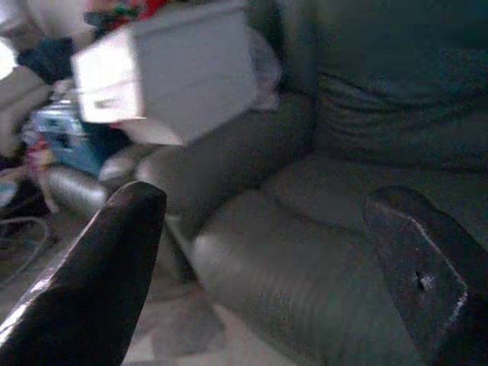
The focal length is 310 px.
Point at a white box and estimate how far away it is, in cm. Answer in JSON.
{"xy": [170, 76], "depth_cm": 71.1}
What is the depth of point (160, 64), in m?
0.69
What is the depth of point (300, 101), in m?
0.93
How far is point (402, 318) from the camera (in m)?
0.08
